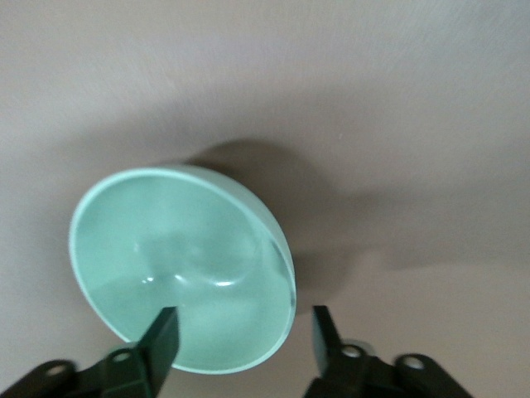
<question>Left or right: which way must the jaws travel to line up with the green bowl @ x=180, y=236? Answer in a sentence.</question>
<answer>To bring the tool in line with the green bowl @ x=180, y=236, nudge it left.</answer>
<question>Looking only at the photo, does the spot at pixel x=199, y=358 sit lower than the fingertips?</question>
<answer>Yes.</answer>
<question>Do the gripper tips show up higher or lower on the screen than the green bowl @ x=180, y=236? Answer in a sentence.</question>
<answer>The gripper tips are lower in the 2D image.</answer>
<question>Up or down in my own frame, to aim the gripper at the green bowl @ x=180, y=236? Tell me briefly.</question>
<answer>Move the gripper up.</answer>
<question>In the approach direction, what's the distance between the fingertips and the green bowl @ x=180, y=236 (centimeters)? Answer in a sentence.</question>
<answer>Only counting the approach direction, the green bowl @ x=180, y=236 is forward of the fingertip plane by 5.6 cm.</answer>
